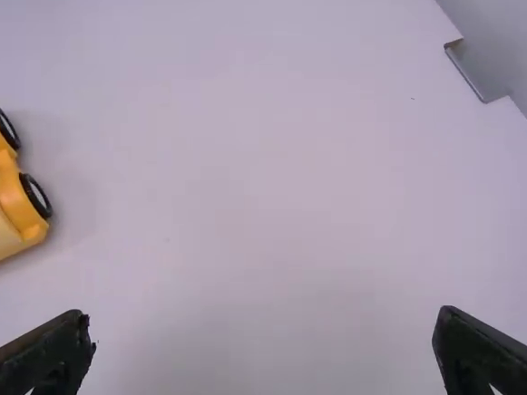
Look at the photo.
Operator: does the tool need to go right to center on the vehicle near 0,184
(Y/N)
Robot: N
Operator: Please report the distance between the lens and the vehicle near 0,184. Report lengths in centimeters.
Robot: 17.2 cm
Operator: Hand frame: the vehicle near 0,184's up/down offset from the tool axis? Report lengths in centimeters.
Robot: up: 0.4 cm
